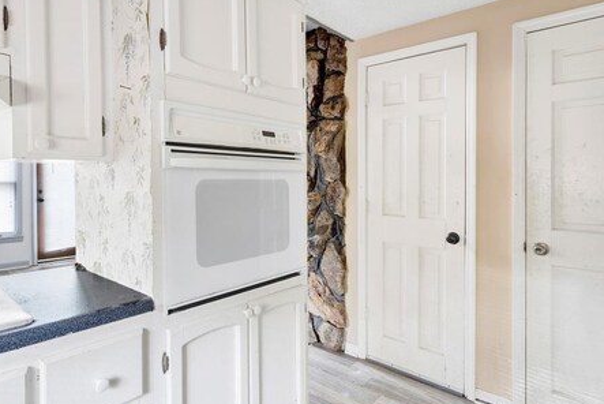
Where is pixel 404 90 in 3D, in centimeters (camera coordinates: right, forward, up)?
(65, 257, 73)

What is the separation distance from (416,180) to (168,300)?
1831 millimetres

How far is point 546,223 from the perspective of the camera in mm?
2193

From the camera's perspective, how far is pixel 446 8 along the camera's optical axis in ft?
7.69

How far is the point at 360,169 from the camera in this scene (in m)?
2.77

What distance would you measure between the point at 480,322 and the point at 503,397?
0.41 m

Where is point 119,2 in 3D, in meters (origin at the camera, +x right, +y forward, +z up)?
(-0.66, 1.28, 0.72)

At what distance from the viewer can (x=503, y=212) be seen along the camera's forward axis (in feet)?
7.59

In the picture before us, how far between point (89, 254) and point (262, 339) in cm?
80

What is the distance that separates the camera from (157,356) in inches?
48.7

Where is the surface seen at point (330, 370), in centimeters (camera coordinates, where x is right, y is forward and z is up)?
(18, 270, -116)

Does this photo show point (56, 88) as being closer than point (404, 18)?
Yes

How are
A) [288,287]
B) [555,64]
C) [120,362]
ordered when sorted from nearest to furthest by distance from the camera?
[120,362], [288,287], [555,64]

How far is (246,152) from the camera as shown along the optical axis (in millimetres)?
1475

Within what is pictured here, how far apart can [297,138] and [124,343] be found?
109cm

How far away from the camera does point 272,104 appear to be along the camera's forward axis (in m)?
1.63

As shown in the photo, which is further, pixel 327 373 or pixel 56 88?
pixel 327 373

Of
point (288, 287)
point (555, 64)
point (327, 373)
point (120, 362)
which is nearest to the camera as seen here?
point (120, 362)

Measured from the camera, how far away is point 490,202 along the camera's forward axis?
7.71 ft

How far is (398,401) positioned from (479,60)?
206cm

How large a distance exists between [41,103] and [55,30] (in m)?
0.25

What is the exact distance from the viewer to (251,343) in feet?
5.07

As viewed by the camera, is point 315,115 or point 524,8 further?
point 315,115
